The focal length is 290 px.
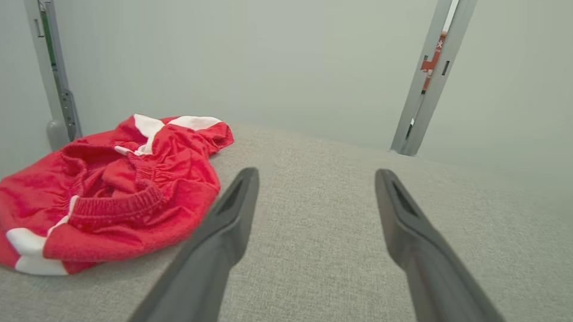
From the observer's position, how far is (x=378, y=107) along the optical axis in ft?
2.495

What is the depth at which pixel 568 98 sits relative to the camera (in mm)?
647

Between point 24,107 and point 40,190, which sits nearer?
point 40,190

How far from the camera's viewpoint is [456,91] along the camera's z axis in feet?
2.297

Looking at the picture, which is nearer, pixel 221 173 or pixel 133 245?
pixel 133 245

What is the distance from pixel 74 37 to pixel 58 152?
0.703 m

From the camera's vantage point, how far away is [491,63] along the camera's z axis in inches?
25.70

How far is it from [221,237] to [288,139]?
0.403m

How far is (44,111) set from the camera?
2.200 feet

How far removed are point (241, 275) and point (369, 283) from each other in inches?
4.24

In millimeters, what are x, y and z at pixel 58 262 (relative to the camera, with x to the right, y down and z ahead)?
(-167, 75, 216)

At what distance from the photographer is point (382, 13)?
2.161ft

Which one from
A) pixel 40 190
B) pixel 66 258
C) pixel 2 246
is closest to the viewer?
pixel 66 258

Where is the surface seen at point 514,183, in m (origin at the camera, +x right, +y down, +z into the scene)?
(0.377, 0.037, 0.445)

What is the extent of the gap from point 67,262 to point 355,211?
0.260 meters

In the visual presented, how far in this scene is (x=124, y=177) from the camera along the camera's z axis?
29.6 cm

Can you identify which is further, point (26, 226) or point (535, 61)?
point (535, 61)

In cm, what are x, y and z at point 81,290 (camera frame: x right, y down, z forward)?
(-15.2, 9.6, 21.7)

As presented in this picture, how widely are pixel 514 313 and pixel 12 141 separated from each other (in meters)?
0.873

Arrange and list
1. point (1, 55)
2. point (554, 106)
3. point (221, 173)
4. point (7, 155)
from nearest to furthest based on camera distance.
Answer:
point (221, 173) < point (1, 55) < point (7, 155) < point (554, 106)

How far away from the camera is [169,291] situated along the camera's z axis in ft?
0.204

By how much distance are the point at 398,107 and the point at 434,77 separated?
0.113 meters

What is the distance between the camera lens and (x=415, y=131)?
0.769m
